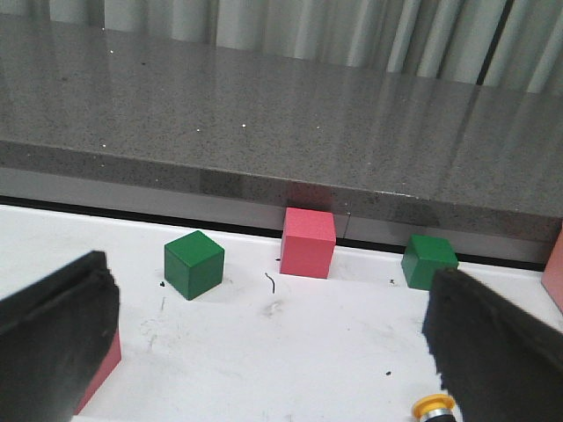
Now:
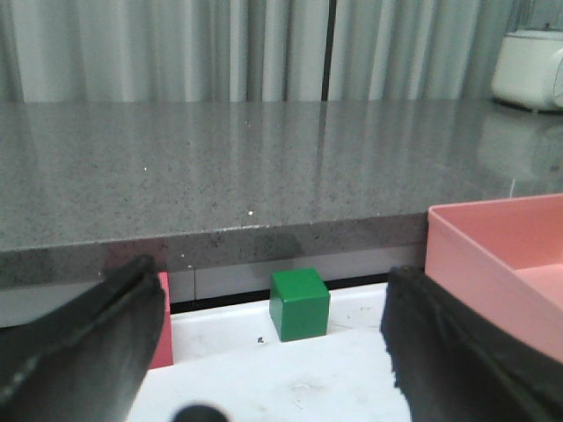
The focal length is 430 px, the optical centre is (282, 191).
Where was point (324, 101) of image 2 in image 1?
[478, 85]
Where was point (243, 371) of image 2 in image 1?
[377, 299]
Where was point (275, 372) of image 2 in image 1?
[402, 307]
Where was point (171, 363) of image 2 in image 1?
[326, 277]
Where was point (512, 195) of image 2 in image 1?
out of view
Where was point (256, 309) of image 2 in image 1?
[391, 258]
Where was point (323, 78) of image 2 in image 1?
[483, 62]
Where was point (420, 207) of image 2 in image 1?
[557, 211]
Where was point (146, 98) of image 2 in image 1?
[312, 56]
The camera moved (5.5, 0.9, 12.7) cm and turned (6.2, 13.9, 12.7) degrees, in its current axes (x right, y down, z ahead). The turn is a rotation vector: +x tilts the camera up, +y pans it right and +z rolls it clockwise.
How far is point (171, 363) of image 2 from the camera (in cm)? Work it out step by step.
In image 1: (326, 277)
Lens distortion: small
Corrected for the turn = (326, 277) rotated by (-6.2, -13.9, -12.7) degrees = (245, 326)
Disparity in x = 245 - 171 = 74 px
Pixels from centre = 245 - 282 = -37 px
Depth = (focal length * move right - pixels from centre * move ahead) / disparity = (430 * 5.5 - (-37) * 12.7) / 74 = (2365 - (-469.9)) / 74 = 2834.9 / 74 = 38.3 cm
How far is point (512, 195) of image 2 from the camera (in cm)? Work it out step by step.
In image 1: out of view, so can't triangulate
Depth: about 55.7 cm
